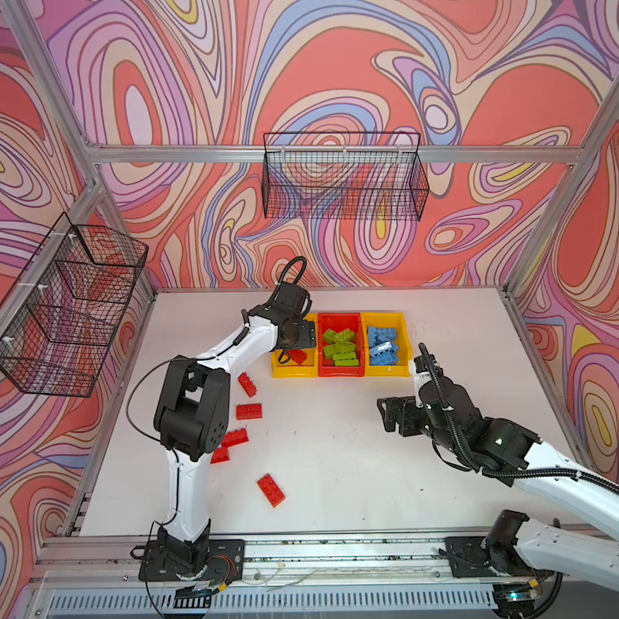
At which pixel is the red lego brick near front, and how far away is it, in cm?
(275, 496), 81.3 cm
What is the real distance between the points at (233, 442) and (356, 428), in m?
0.30
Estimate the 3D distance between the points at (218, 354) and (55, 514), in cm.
58.4
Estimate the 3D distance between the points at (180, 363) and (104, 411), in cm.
60.9
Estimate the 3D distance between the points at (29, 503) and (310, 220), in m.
0.93
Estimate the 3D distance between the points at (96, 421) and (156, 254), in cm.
51.5
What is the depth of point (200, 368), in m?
0.56
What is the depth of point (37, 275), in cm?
73.7
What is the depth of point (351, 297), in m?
1.28
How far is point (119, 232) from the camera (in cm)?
84.8
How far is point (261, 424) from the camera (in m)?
0.94
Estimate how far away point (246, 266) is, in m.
1.23
